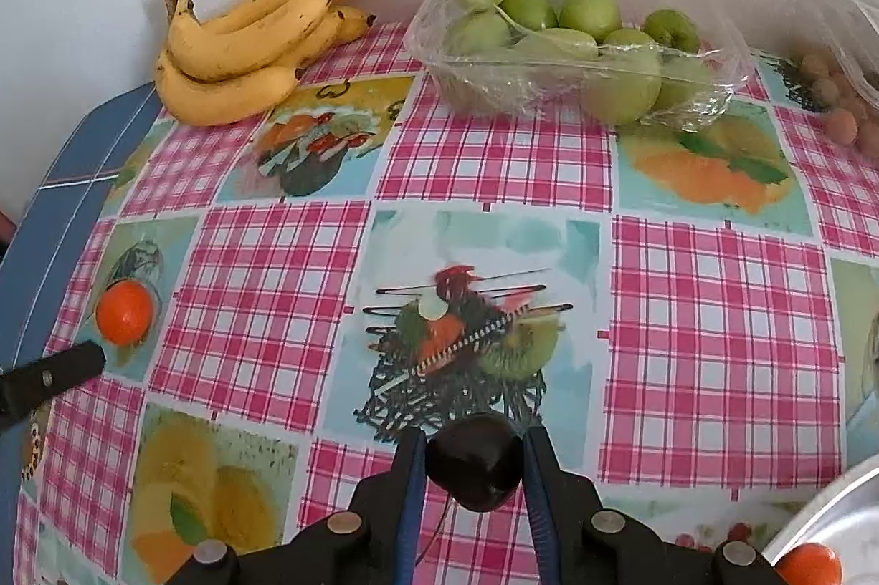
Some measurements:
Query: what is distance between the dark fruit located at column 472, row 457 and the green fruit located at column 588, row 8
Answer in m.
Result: 0.28 m
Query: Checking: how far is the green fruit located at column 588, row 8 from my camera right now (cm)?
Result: 22 cm
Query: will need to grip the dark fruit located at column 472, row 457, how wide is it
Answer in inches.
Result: 1 in
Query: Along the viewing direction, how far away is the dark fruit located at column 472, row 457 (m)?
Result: 0.11 m
